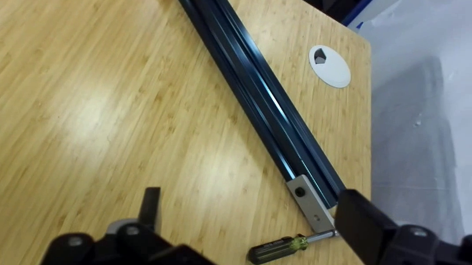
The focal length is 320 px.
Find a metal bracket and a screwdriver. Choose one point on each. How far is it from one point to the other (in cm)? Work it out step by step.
Metal bracket: pixel (312, 208), depth ~ 42.0 cm
Screwdriver: pixel (281, 248), depth ~ 38.4 cm
Offset in the image plane ~ 6.6 cm
Depth offset = 42.0 - 38.4 = 3.6 cm
Total distance = sqrt(offset in the image plane**2 + depth offset**2) = sqrt(6.6**2 + 3.6**2) = 7.5 cm
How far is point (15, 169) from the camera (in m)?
0.328
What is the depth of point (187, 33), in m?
0.493
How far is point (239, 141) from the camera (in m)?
0.452
